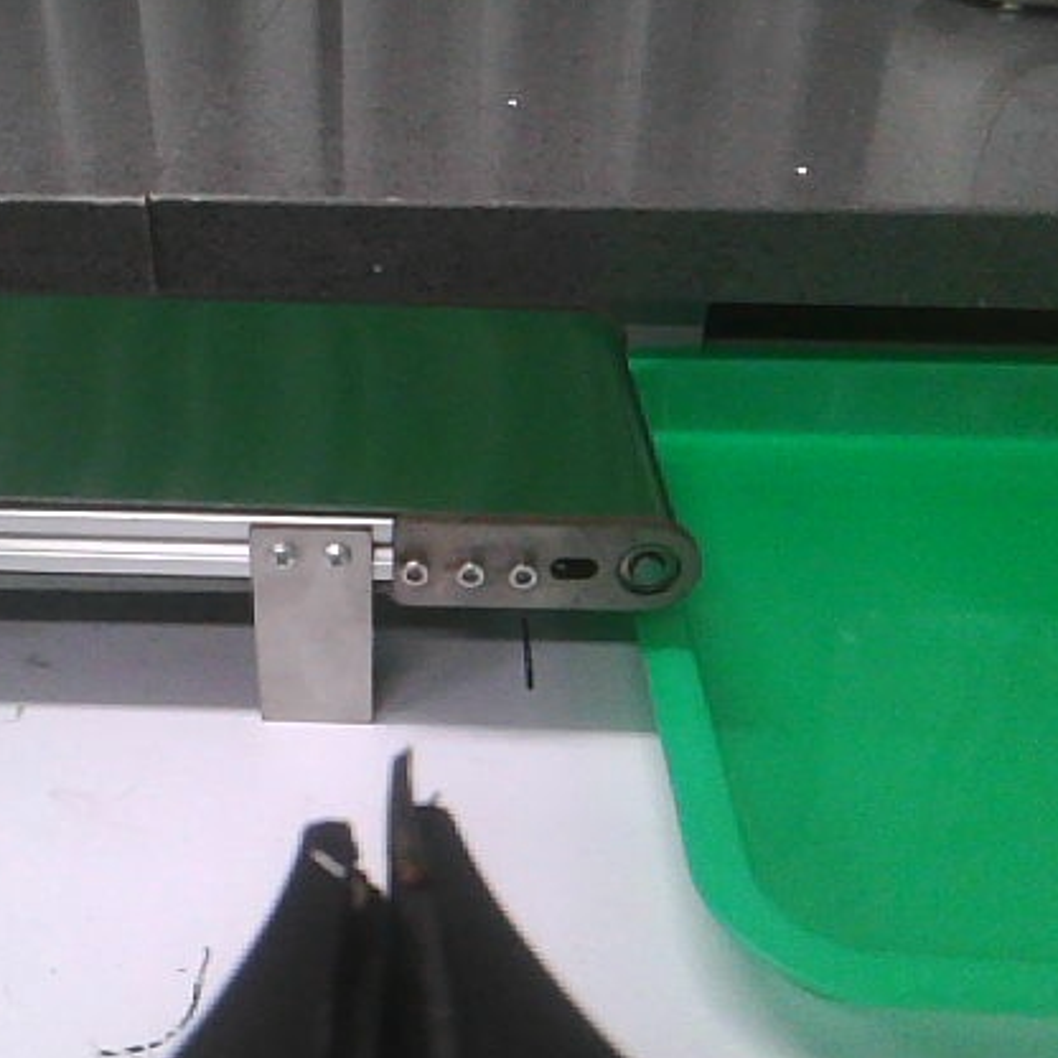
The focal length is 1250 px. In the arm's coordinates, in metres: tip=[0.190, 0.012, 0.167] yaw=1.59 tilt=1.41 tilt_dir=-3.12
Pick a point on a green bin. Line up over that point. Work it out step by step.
Green bin: at (937, 726)
Spot straight below the gripper: below the image
Error right in the image ≈ 0.161 m
Error up in the image ≈ 0.210 m
Image right, in the arm's axes = (cos(yaw), sin(yaw)) = (cos(1.59), sin(1.59)) = (-0.019, 1.000)
Image up, in the arm's axes = (-sin(yaw), cos(yaw)) = (-1.000, -0.019)
Move = error right * image right + error up * image up = 0.161 * (-0.019, 1.000) + 0.210 * (-1.000, -0.019) = (-0.213, 0.157) m
Goal = tip + move = (0.190, 0.012) + (-0.213, 0.157) = (-0.023, 0.169) m
Distance to move = sqrt((-0.213)^2 + 0.157^2) = 0.265 m
Already lined up (within 0.02 m)? 0.265 >= 0.02, so no
